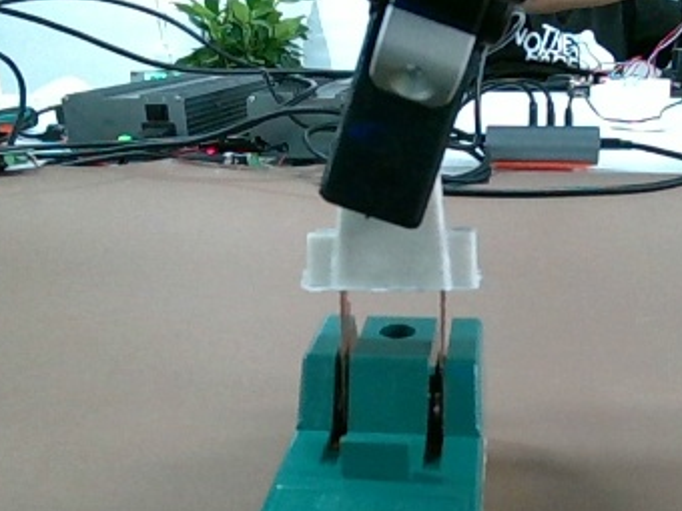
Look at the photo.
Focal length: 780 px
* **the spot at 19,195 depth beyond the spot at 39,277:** 190 mm.
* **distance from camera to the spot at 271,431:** 246 mm.
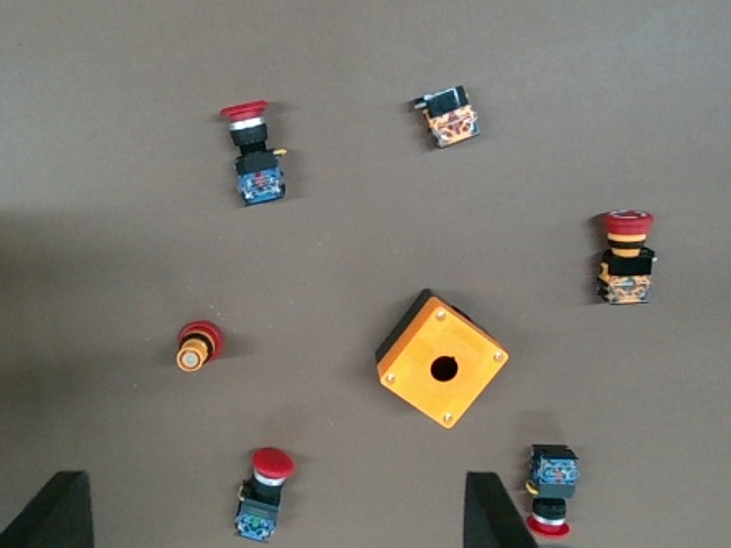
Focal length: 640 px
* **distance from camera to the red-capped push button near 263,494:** 563 mm.
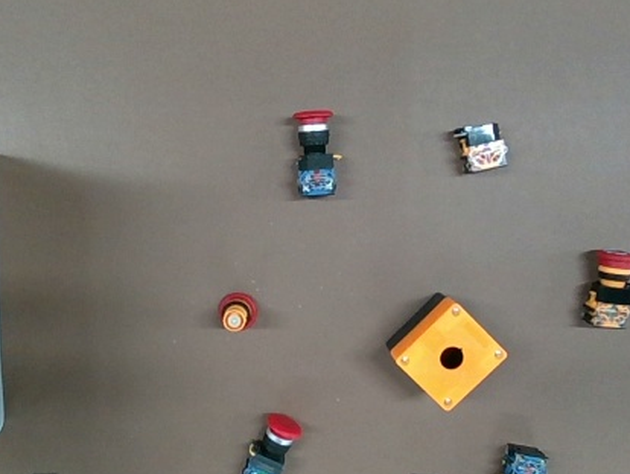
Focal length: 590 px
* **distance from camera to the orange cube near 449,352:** 549 mm.
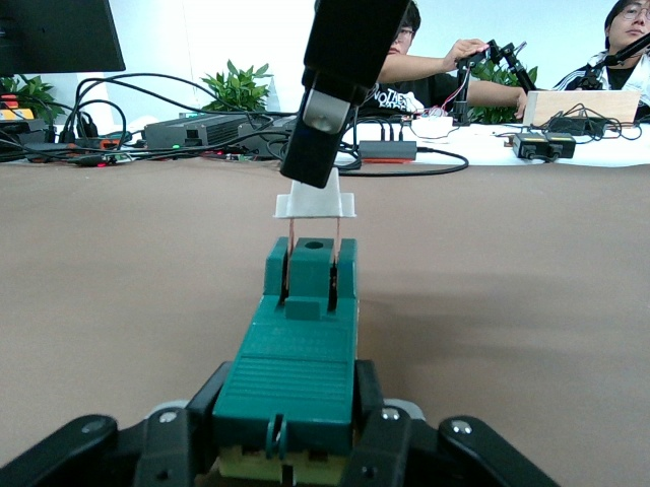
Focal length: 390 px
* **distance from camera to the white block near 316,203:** 191 mm.
